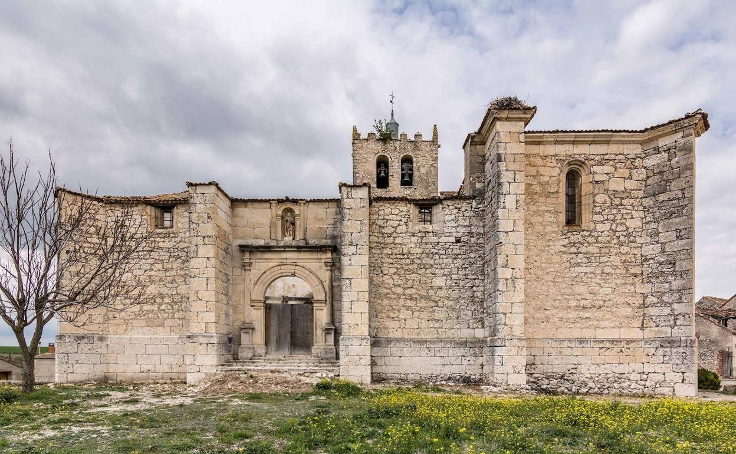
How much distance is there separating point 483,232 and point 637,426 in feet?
20.9

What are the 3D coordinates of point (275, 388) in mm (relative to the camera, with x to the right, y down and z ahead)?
(-2120, 3718, 10523)

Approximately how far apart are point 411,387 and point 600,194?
7002mm

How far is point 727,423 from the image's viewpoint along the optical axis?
7273 millimetres

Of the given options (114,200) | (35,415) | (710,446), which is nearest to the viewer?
(710,446)

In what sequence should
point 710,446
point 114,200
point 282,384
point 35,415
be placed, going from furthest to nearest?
1. point 114,200
2. point 282,384
3. point 35,415
4. point 710,446

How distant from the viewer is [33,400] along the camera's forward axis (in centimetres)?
912

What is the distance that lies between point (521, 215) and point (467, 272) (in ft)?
7.22

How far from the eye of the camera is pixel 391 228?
12.7m

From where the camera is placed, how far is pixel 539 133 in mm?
12070

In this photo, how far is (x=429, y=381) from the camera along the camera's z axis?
474 inches

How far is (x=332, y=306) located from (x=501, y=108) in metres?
6.97

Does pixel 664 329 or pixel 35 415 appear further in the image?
pixel 664 329

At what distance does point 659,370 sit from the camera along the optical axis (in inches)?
440

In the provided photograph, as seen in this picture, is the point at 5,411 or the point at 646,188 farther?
the point at 646,188

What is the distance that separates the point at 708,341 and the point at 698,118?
620 inches

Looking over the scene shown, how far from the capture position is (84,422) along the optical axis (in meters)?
7.29

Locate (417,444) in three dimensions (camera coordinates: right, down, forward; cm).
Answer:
(64, 278, 585)

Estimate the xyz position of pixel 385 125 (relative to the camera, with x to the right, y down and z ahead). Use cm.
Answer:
(107, -603, 2716)

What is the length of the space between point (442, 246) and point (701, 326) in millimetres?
17650

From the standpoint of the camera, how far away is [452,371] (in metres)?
12.1

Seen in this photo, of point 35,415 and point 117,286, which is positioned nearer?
point 35,415

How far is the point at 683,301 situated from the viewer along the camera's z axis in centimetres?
1099
